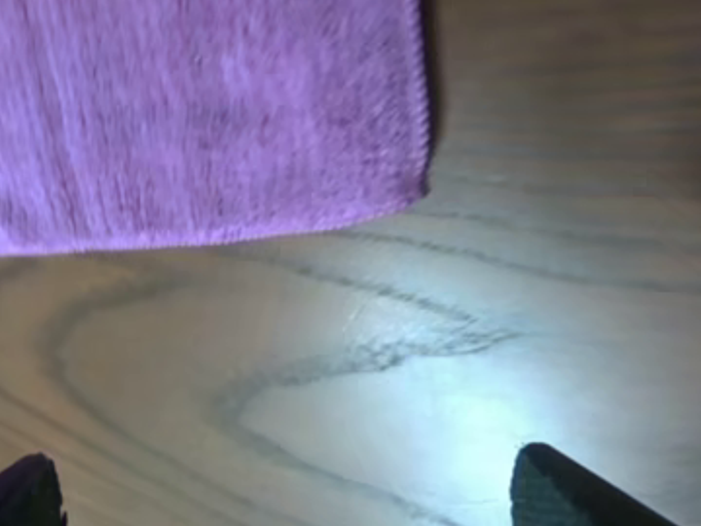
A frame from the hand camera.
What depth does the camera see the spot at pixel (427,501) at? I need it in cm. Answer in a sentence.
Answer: In this image, the depth of the spot at pixel (427,501) is roughly 18.4 centimeters.
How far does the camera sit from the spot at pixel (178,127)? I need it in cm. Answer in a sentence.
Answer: The spot at pixel (178,127) lies at roughly 19.1 centimeters from the camera.
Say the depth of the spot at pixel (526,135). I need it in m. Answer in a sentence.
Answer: Measured from the camera, the spot at pixel (526,135) is 0.148 meters away.
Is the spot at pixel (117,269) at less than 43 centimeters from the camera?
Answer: yes
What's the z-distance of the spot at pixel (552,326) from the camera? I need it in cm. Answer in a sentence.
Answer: Looking through the camera, the spot at pixel (552,326) is about 15.6 centimeters away.
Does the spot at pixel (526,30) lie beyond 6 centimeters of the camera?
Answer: yes
